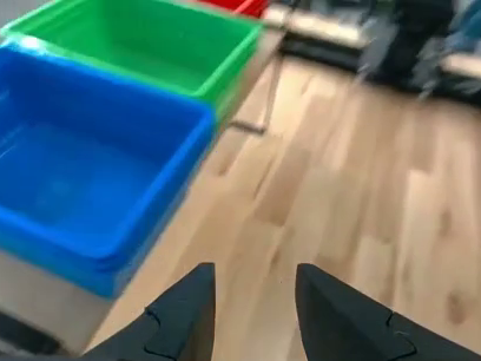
Q1. How far does the hand need to go straight ahead to be even with the green basket near 176,45 in centimeters? Tell me briefly.
A1. The green basket near 176,45: 27.6 centimetres.

Q2. The green basket near 176,45, left or right of the fingertips, and how much in centimeters? Tell me briefly.
A2. It's 5.7 centimetres left.

Q3. How far should the fingers shift up or down, in the wrist frame, to be in line with the green basket near 176,45 in centimeters? Tell me briefly.
A3. Moving 8.2 centimetres up aligns it.

